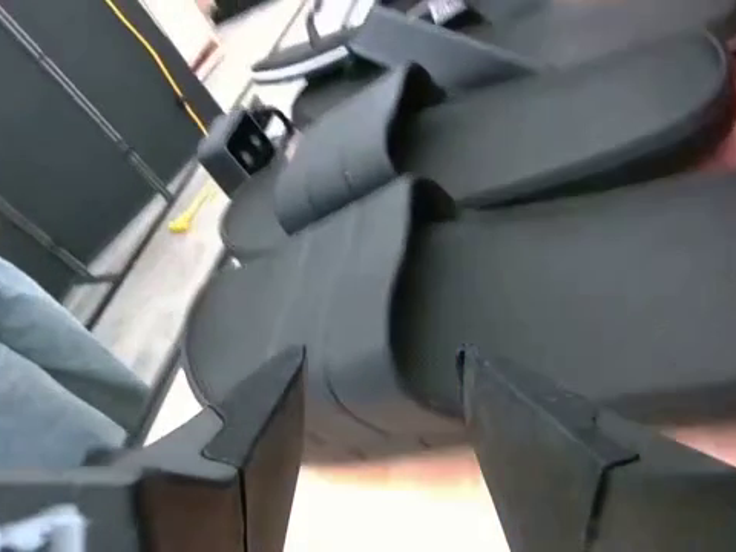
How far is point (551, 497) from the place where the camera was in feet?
0.23

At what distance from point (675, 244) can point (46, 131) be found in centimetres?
243.8

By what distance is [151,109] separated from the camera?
92.79 inches

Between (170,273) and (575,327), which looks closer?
(575,327)

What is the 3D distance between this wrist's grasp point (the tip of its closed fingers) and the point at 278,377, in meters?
0.03

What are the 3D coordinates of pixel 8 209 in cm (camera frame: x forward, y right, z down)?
(193.5, -148.4, -27.5)

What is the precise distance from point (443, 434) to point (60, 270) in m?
2.44

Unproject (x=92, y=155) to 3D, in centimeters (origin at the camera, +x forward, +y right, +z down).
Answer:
(218.1, -126.0, -55.0)

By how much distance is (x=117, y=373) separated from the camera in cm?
91.1

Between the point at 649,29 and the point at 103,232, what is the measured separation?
96.23 inches

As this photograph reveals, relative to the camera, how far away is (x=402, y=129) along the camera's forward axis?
0.28 meters

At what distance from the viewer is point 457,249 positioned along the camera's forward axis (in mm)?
221

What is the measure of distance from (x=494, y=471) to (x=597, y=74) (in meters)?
0.23

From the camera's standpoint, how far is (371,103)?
0.27 meters

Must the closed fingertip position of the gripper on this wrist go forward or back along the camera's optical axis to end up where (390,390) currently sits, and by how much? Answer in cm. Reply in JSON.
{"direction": "forward", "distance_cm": 4.7}

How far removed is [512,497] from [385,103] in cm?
21.7

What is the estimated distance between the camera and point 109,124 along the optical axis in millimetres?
2218

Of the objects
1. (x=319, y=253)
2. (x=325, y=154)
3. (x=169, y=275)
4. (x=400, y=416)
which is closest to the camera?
(x=400, y=416)

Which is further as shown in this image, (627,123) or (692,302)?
(627,123)

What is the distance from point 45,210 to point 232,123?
7.078ft

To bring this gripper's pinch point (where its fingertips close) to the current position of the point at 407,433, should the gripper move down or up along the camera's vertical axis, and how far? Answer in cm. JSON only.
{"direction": "down", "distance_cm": 3.5}

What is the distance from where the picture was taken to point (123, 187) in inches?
91.10

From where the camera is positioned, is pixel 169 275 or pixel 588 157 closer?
pixel 588 157

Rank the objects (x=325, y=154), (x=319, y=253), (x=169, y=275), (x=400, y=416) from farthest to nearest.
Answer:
1. (x=169, y=275)
2. (x=325, y=154)
3. (x=319, y=253)
4. (x=400, y=416)

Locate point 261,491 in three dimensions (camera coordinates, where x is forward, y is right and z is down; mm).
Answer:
(65, -14, 29)

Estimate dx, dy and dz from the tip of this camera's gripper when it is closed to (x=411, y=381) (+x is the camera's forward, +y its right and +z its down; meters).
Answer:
(0.079, 0.013, 0.020)

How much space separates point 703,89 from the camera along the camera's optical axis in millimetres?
215
